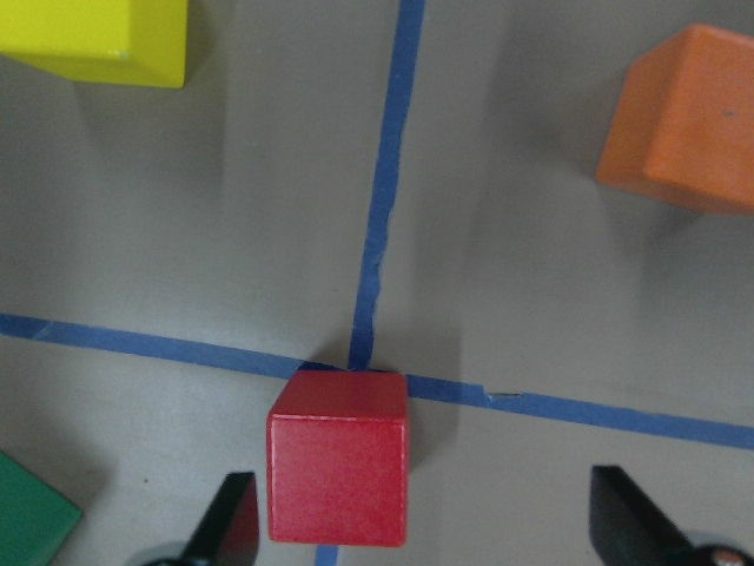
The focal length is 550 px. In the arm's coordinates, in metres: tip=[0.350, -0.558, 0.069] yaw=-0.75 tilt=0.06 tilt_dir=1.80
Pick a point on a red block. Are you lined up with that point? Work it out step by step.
Red block: pixel (336, 423)
Spot straight below the gripper: (415, 402)
Error right in the image ≈ -0.027 m
Error up in the image ≈ 0.007 m, ignoring height (the point only appears below the landing spot because of the viewpoint)
Image right, in the arm's axes = (cos(yaw), sin(yaw)) = (cos(-0.75), sin(-0.75)) = (0.732, -0.682)
Image up, in the arm's axes = (-sin(yaw), cos(yaw)) = (0.682, 0.732)
Move = error right × image right + error up × image up = -0.027 × (0.732, -0.682) + 0.007 × (0.682, 0.732) = (-0.015, 0.024) m
Goal = tip + move = (0.350, -0.558) + (-0.015, 0.024) = (0.335, -0.534) m
Distance to move = √((-0.015)² + 0.024²) = 0.028 m
Lined up (within 0.02 m)? 0.028 ≥ 0.02, so no
